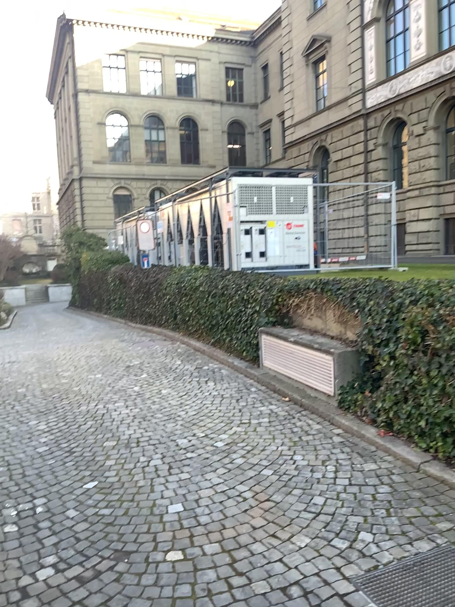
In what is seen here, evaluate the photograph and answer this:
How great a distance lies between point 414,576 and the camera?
2.48 metres

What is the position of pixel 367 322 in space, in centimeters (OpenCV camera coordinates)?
(131, 24, 469)

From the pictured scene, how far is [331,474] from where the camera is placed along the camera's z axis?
3.58 m

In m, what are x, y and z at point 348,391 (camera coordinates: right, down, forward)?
(1.14, 0.89, 4.74)

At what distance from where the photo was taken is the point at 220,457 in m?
4.00

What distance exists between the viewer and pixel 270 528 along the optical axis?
9.71ft

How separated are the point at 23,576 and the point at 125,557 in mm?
526

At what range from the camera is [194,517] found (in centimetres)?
314

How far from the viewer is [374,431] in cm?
422

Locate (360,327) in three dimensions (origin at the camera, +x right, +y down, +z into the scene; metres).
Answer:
(1.27, 0.29, 4.82)

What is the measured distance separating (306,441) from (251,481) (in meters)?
0.82

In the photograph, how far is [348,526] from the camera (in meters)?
2.92

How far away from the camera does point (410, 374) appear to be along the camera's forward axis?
3.96 meters

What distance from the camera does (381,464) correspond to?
3.66 meters
